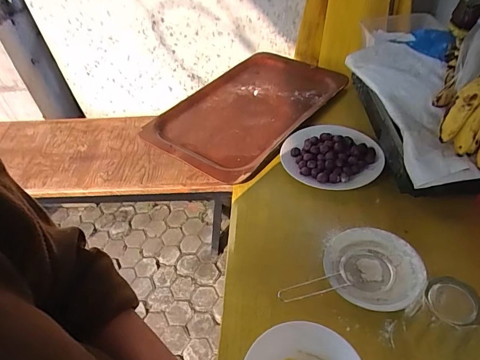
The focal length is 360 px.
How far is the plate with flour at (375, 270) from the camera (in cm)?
54.7
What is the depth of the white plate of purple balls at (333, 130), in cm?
73.6
